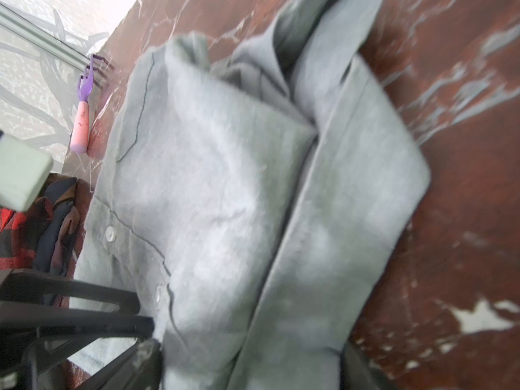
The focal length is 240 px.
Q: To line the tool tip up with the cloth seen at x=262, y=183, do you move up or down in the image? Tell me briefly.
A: Up in the wrist-cam view.
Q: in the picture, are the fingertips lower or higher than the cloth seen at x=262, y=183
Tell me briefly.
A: The fingertips are lower in the picture.
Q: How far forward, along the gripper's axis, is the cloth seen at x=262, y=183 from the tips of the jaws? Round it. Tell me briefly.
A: Roughly 2cm ahead of the tips.
